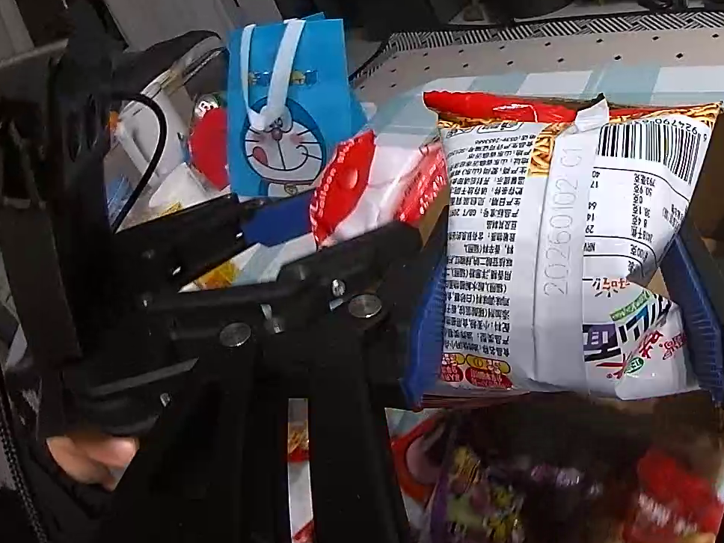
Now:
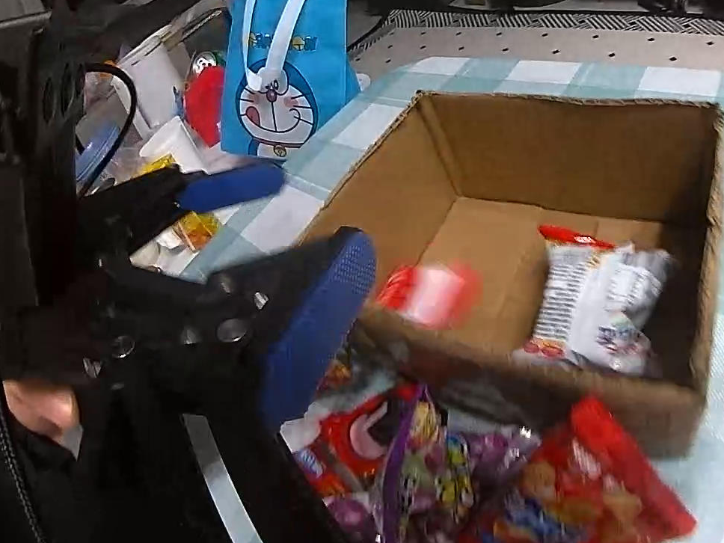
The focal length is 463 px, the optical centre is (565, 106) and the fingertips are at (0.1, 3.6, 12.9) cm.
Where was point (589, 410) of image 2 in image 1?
[657, 462]
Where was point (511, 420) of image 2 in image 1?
[565, 464]
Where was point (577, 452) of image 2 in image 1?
[646, 505]
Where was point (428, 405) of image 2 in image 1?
[467, 449]
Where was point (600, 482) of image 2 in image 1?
[670, 528]
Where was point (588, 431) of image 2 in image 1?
[657, 481]
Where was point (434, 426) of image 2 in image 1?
[475, 468]
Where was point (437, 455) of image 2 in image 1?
[482, 496]
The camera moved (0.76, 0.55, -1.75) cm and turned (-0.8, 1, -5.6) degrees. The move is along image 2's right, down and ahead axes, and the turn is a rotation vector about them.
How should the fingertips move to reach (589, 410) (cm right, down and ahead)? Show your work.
In image 1: (657, 462)
Lens distortion: too large to triangulate
Estimated depth ≈ 13.3 cm
Right of the camera ≈ 0.8 cm
Down from the camera ≈ 10.4 cm
Offset = (right, down, depth) − fingertips = (0.8, 10.4, 13.3) − (0.1, 3.6, 12.9) = (0.7, 6.8, 0.4) cm
Is that point where the fingertips would close? no
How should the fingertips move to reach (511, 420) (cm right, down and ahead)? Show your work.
In image 1: (565, 464)
Lens distortion: too large to triangulate
Estimated depth ≈ 20.2 cm
Right of the camera ≈ -2.9 cm
Down from the camera ≈ 16.6 cm
Offset = (right, down, depth) − fingertips = (-2.9, 16.6, 20.2) − (0.1, 3.6, 12.9) = (-3.0, 13.0, 7.3) cm
Is that point where the fingertips would close? no
